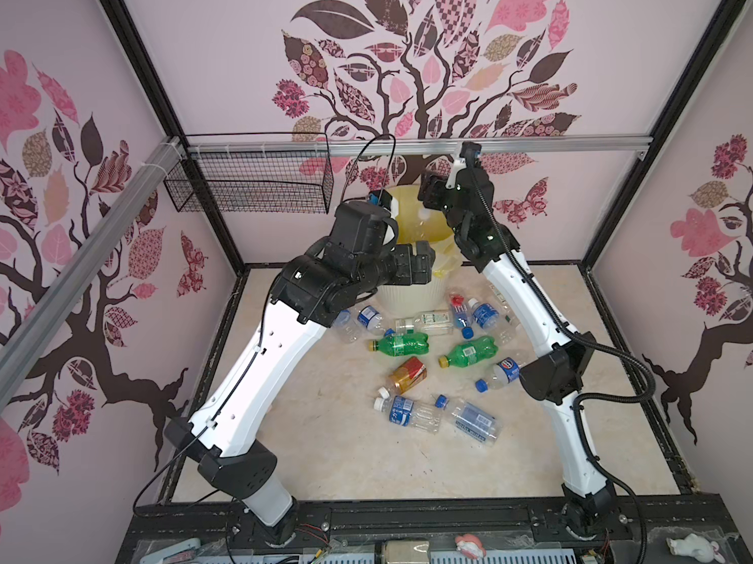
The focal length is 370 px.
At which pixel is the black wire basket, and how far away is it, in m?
(252, 174), 0.962 m
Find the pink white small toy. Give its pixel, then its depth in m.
(469, 545), 0.684 m
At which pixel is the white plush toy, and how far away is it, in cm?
(696, 547), 70.5 cm
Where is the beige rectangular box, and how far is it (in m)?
(398, 554), 0.690 m
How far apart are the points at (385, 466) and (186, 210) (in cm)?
76.2
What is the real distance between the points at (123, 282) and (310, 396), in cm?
47.9
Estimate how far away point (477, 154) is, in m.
0.678
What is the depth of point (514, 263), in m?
0.609
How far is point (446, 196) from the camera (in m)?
0.720
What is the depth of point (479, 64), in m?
0.817
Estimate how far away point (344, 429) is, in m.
0.886
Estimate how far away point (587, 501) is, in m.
0.645
